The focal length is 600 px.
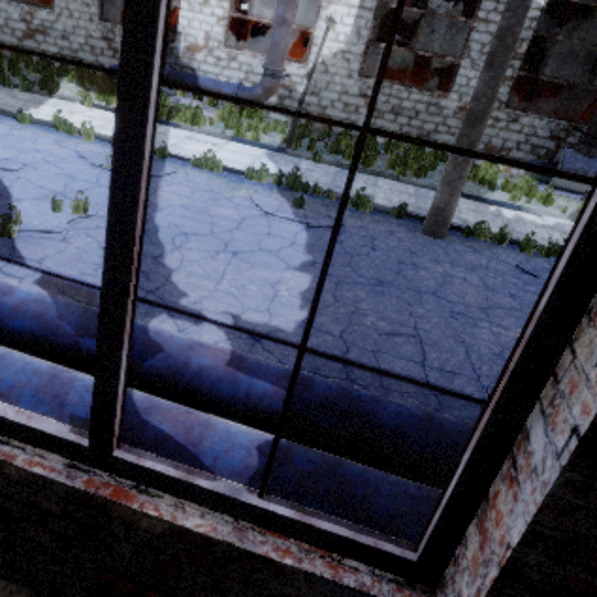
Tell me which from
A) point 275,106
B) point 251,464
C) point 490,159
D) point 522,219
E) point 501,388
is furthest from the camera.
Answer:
point 275,106

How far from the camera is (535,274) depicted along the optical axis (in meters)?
11.7

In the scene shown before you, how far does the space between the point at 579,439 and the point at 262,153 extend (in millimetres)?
15080

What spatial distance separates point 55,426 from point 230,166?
1183cm

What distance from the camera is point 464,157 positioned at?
11.8 meters

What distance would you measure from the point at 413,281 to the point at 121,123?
8.76 metres

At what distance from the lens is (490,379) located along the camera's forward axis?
305 inches

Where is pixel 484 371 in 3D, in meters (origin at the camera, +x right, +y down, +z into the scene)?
(2.27, 0.95, 7.89)

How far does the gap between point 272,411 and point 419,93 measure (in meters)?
17.6

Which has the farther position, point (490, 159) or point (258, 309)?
point (490, 159)

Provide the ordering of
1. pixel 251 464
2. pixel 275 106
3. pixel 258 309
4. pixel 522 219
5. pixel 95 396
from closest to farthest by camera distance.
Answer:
1. pixel 95 396
2. pixel 251 464
3. pixel 258 309
4. pixel 522 219
5. pixel 275 106

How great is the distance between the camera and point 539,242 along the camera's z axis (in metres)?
13.9

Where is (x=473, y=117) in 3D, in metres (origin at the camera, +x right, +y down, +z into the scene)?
(3.03, -3.19, 11.55)

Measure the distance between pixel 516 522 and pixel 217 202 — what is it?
410 inches

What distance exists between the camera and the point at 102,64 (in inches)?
823

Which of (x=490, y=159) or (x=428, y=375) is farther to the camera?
(x=490, y=159)

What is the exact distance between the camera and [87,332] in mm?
4272

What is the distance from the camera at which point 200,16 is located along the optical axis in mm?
19861

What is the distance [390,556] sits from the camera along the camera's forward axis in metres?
2.12

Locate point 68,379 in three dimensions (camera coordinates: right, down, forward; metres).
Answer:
(-1.46, 0.52, 3.63)

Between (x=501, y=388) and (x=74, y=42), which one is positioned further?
(x=74, y=42)

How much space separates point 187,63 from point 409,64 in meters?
7.79

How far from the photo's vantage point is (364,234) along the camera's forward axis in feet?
38.5
